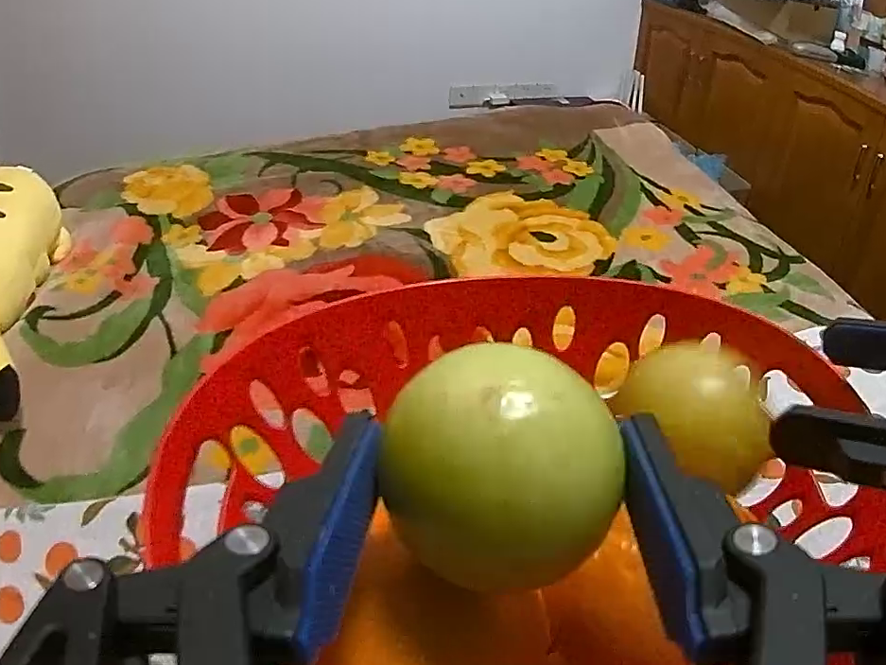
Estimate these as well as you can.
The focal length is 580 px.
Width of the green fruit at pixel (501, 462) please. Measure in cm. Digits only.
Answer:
4.5
